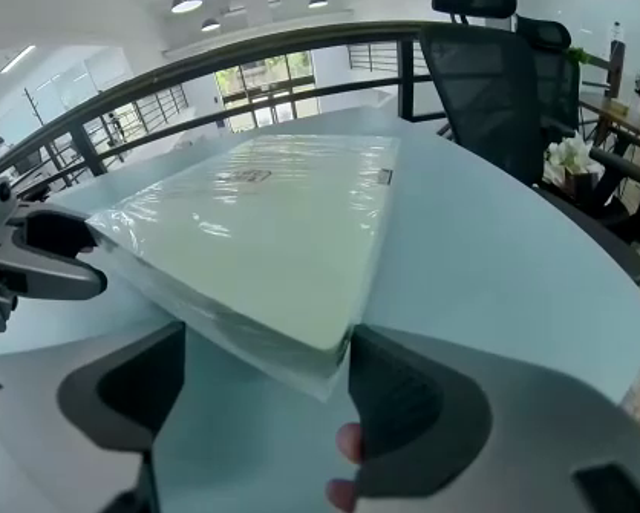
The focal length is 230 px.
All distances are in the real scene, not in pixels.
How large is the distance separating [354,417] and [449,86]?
2.082 ft

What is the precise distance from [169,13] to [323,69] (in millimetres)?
4792

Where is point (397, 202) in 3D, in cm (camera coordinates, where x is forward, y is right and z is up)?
(30.0, 10.3, 6.7)

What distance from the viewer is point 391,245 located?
25.0 cm

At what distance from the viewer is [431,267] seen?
227mm

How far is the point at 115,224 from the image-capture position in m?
0.116

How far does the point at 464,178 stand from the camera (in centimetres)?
32.9

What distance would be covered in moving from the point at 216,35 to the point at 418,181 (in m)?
7.148

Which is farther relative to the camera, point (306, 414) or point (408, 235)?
point (408, 235)

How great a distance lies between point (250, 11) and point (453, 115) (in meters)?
6.644

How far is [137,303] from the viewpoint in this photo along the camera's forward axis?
0.669 feet

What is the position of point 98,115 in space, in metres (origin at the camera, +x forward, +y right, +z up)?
(0.503, -0.823, 0.514)

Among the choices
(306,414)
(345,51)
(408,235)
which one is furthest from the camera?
(345,51)

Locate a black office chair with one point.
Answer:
(493, 57)

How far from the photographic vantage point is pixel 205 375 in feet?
0.534

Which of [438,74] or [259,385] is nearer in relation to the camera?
[259,385]

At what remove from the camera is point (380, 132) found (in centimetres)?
48.2

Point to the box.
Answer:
(262,233)

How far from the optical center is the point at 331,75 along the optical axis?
5.966 m
